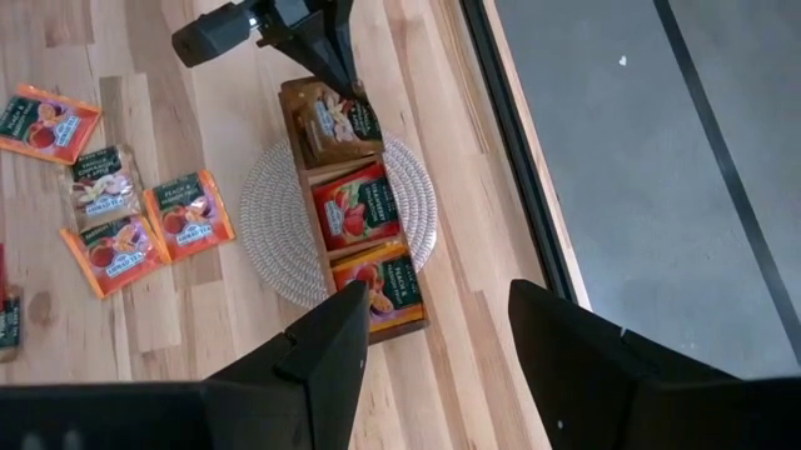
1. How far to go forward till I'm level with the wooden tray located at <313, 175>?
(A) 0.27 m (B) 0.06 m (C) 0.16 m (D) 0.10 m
(A)
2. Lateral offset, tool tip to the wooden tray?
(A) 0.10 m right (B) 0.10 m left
(B)
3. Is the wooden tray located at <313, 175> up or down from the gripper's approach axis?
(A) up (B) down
(B)
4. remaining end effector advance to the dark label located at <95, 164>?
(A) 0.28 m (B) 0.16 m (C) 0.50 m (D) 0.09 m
(A)
